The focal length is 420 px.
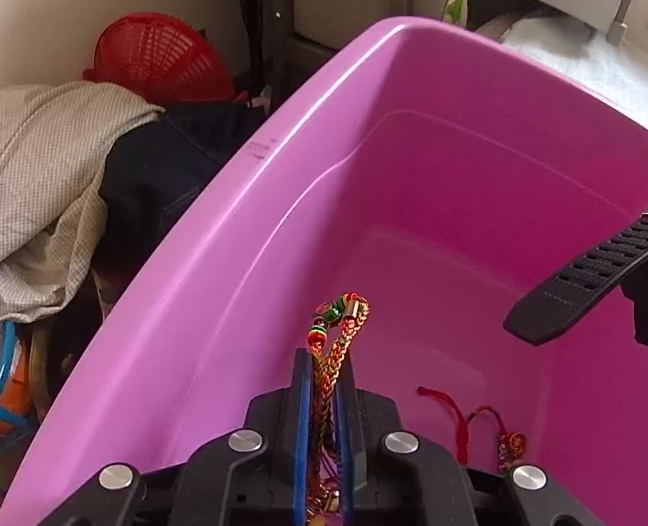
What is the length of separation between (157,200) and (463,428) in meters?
0.468

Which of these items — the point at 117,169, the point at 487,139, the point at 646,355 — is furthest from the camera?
the point at 117,169

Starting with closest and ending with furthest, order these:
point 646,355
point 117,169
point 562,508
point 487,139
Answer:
point 562,508, point 646,355, point 487,139, point 117,169

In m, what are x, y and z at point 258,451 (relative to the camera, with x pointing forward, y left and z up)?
(0.073, 0.012, -0.036)

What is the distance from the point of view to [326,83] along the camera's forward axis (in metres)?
0.171

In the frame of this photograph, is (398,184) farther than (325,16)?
No

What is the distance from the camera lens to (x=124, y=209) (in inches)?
20.93

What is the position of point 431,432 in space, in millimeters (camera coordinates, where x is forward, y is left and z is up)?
(269, -76, -121)

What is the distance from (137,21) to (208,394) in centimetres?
82.4

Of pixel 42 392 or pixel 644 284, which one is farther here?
pixel 42 392

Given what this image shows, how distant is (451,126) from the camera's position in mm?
266

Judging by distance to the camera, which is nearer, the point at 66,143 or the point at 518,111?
the point at 518,111

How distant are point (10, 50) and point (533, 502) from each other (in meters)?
1.042

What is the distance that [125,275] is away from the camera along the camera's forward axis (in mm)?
568

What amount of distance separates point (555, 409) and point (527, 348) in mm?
59

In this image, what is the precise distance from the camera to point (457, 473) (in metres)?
0.066

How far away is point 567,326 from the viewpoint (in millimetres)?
94

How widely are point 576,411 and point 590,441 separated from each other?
35 mm

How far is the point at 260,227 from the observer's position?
0.507 feet

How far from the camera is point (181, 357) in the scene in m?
0.127

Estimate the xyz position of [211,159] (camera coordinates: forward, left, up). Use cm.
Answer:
(58.0, 16.6, 15.2)

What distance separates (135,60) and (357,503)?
0.891 m

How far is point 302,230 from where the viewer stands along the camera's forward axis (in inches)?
8.05
